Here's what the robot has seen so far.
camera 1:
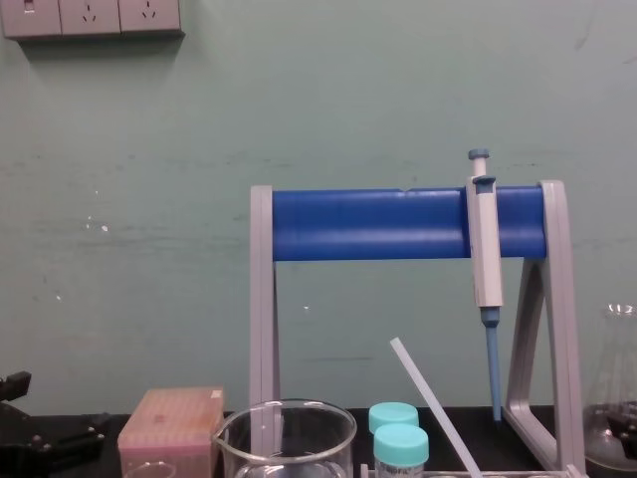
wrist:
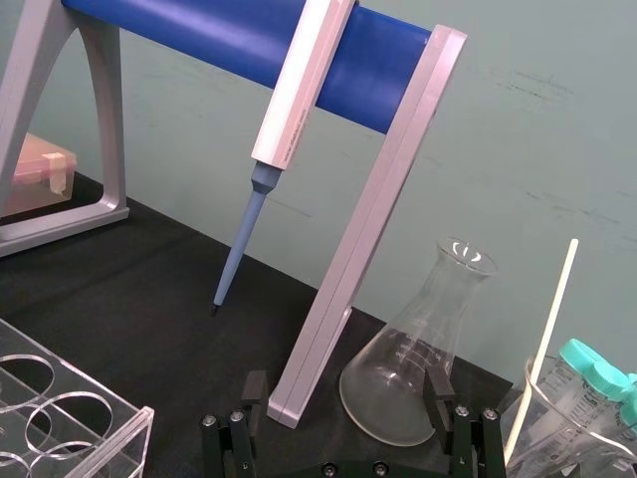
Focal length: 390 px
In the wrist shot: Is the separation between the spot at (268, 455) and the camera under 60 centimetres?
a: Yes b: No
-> a
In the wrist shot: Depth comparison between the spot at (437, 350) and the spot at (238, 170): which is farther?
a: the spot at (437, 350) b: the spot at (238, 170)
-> b
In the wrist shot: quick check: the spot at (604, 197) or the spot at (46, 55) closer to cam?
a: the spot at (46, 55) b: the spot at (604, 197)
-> a
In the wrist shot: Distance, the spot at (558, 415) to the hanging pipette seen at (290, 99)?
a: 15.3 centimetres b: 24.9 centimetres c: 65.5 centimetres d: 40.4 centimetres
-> b
